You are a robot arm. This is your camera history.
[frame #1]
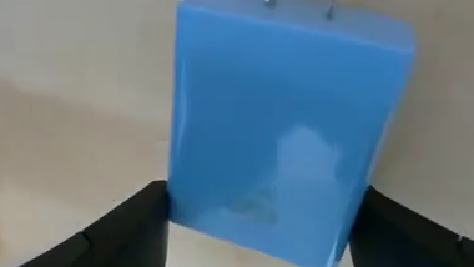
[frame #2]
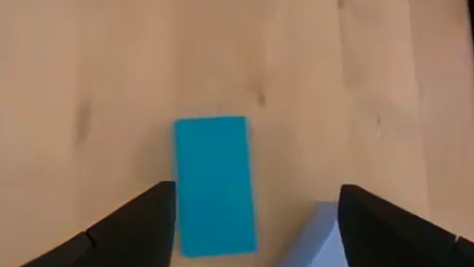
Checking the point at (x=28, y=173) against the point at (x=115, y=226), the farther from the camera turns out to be the point at (x=28, y=173).
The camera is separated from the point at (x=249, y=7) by 21.8 cm.
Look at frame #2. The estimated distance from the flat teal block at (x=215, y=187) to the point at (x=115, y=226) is 11.0 cm.
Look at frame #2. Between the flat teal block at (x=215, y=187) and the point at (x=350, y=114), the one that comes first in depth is the flat teal block at (x=215, y=187).
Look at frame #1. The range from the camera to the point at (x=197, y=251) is 14.1 cm.
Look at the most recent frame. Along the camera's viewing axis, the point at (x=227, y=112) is 20.7 cm out.
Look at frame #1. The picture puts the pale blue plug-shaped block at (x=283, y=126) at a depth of 8.3 cm.
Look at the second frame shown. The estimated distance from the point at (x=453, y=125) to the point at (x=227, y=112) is 14.1 cm.
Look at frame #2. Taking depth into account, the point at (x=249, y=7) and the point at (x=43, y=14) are 10.4 cm apart.
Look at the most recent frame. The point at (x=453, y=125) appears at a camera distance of 24.7 cm.
